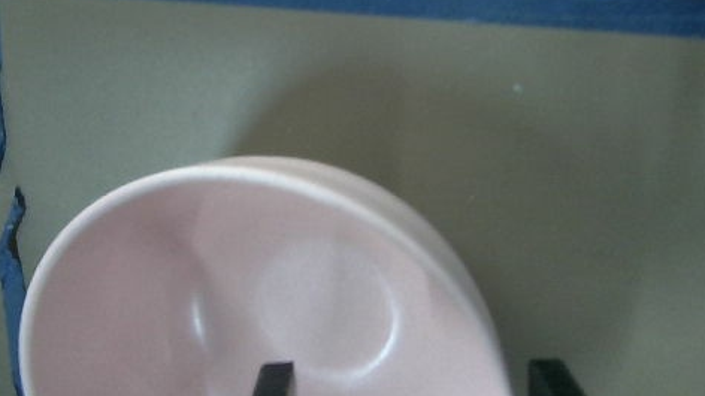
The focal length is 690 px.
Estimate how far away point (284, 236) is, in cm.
20.2
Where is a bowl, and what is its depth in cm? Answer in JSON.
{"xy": [202, 274], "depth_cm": 20.9}
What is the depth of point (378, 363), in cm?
20.6
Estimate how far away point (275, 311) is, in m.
0.211
